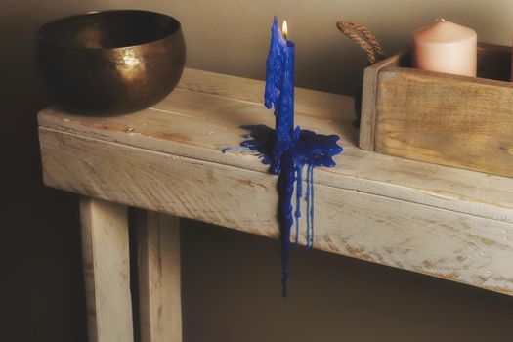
### What is the distance between the bowl rim at x=105, y=48 and the pink candle at x=446, y=48, measured point to point in metres? Digits only.
0.41

### Check whether pixel x=72, y=264 lies at a greater depth than the blue candle at x=289, y=148. True or false?
true

### Compute the depth of the pink candle at x=446, y=48 in camera coordinates. (in metres) Digits only.
1.36

### depth from camera for the bowl rim
(in metres) Digits only.
1.47

### How long would a straight line from pixel x=404, y=235 to the brass singing bowl at x=111, y=59 be in metres? Digits only.
0.40

### Check: the brass singing bowl at x=111, y=59 nearer than 3.4 m to camera? True or false?
true

